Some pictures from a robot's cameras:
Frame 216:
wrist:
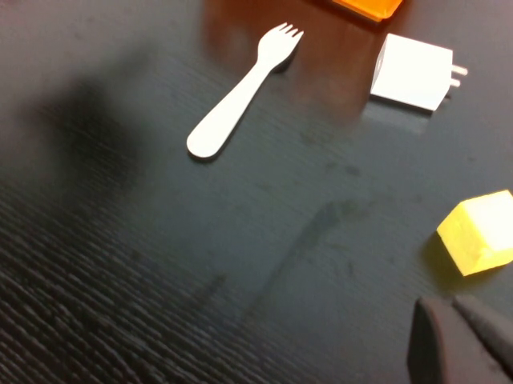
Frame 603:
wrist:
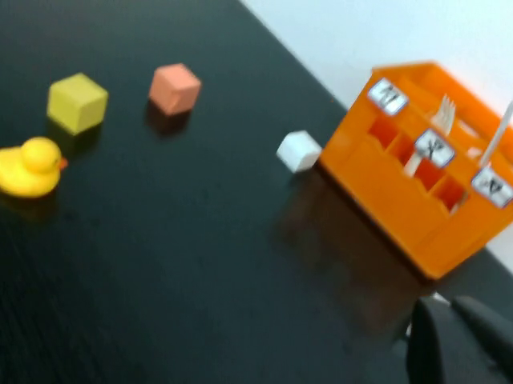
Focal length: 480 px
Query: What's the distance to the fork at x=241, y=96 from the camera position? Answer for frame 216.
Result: 14.5 inches.
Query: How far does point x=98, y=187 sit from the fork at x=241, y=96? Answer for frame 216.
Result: 5.0 inches.
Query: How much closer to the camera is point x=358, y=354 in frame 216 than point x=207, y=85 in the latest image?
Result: 12.3 inches.
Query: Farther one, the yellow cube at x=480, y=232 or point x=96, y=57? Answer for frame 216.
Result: Point x=96, y=57.
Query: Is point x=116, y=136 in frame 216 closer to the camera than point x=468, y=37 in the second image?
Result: Yep.
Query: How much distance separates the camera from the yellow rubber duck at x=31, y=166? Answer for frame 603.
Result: 14.7 inches.
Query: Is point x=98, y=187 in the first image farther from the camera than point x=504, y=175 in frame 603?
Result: Nope.
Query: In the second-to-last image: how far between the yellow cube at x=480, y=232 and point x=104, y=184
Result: 9.2 inches.
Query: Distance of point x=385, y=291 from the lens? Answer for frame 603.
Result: 19.1 inches.
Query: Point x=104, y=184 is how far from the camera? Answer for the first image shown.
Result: 12.4 inches.
